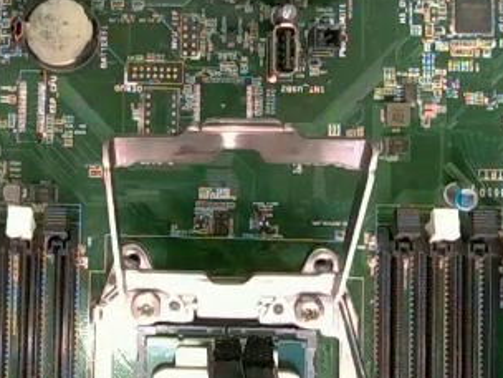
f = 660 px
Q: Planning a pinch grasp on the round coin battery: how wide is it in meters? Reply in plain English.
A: A grasp on the round coin battery requires a jaw opening of about 0.020 meters.
